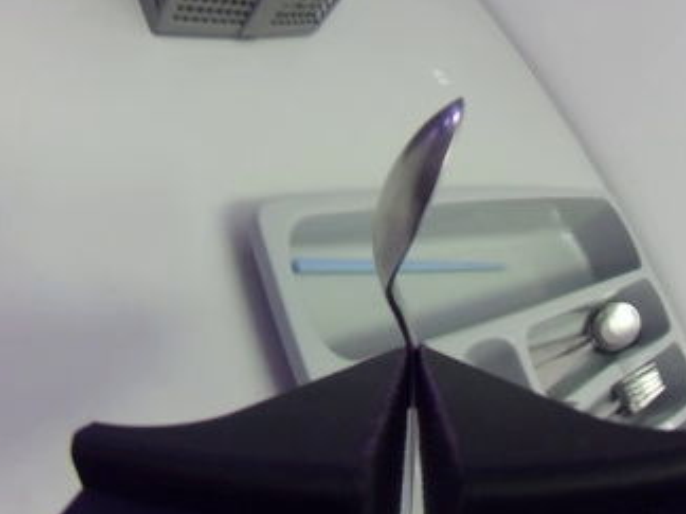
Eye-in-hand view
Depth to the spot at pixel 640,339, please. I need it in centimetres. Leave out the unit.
37.4
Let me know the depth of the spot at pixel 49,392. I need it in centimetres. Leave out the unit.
15.9
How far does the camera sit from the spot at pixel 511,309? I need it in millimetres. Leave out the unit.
333
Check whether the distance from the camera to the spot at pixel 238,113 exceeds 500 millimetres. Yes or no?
No
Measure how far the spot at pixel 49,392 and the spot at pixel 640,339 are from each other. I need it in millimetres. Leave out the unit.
442
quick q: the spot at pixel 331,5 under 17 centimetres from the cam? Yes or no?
No
